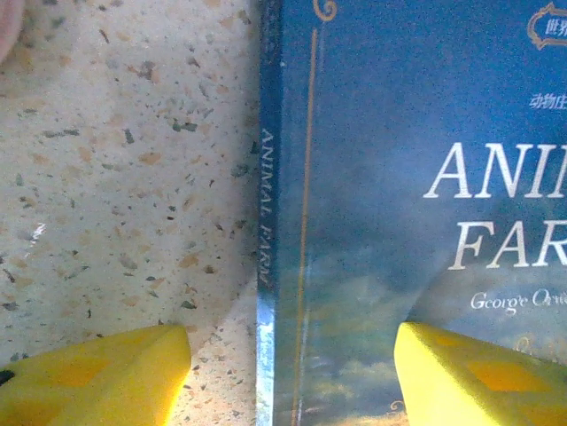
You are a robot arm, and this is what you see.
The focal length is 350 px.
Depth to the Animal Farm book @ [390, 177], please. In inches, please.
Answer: Around 2.9 in.
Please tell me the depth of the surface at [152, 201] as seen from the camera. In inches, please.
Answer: Around 3.0 in.
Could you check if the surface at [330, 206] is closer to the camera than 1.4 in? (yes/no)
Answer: No.
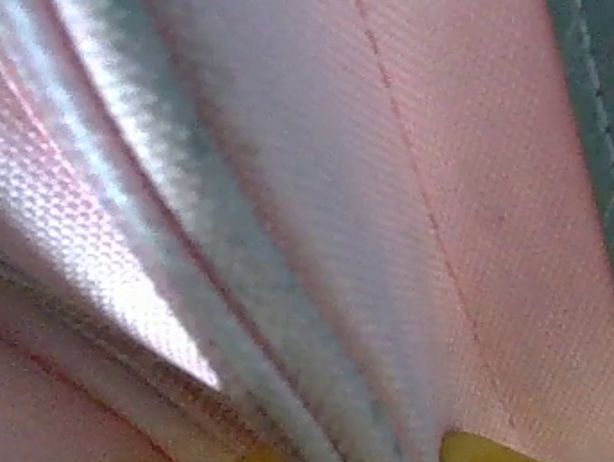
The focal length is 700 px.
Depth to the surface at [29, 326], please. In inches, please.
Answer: Around 3.3 in.
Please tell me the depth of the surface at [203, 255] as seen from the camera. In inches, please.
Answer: Around 2.3 in.
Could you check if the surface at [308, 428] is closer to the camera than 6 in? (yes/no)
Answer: Yes.
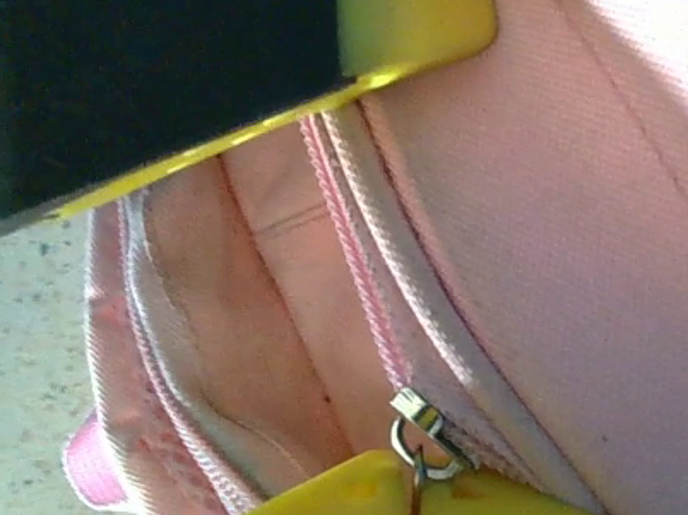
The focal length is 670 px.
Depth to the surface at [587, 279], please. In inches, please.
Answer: Around 2.8 in.
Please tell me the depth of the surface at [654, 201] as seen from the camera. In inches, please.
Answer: Around 2.7 in.
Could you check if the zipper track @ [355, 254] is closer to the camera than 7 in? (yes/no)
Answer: Yes.
